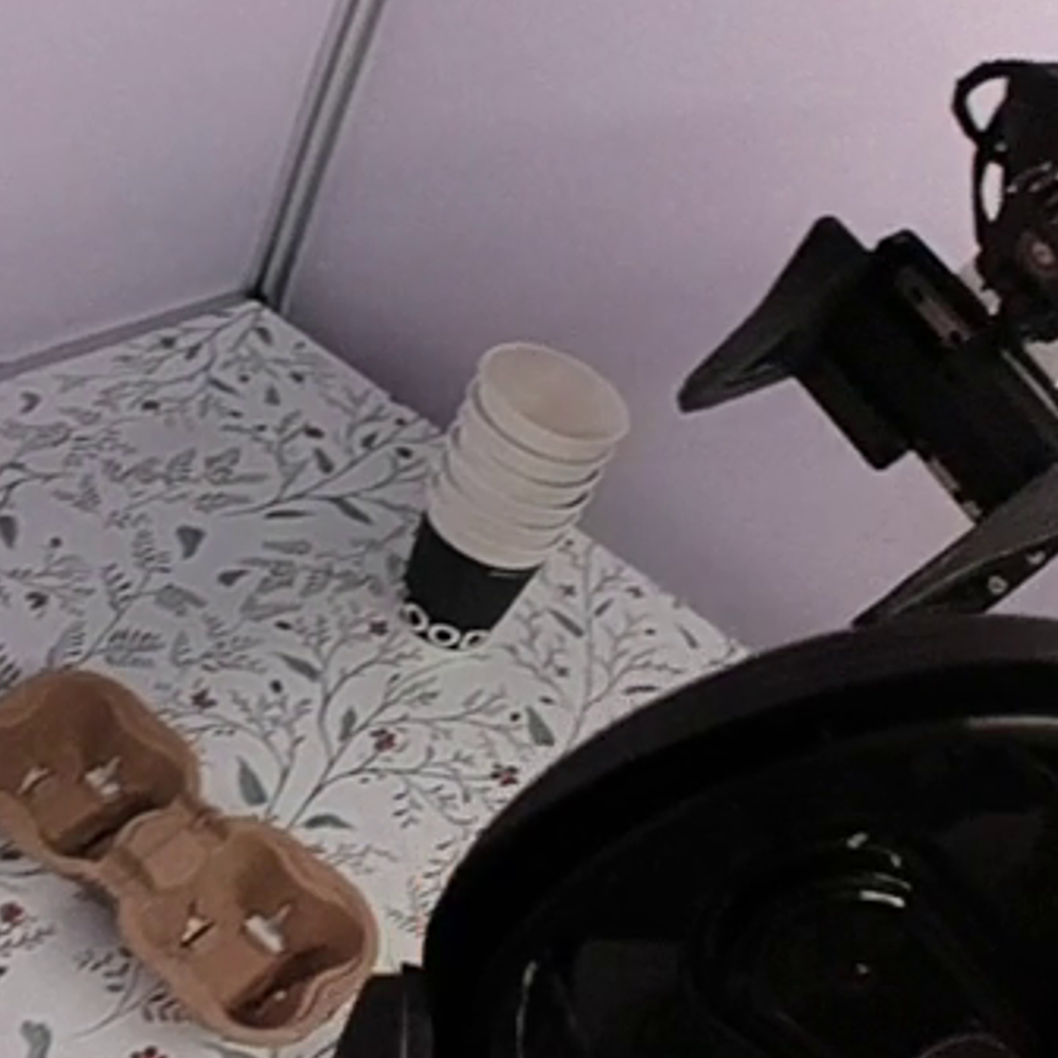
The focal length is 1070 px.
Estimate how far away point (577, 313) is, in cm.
85.7
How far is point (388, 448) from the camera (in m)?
0.841
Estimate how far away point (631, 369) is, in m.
0.849
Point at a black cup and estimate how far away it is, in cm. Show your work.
Pixel: (455, 596)
Edge pixels: (407, 570), (502, 614)
Span in the image = √((502 - 407)² + (614 - 570)²) = 105 px
Real span ≈ 6.3 cm
Depth = focal length × real span / span in the image = 1070 × 6.3 / 105 = 64.2 cm
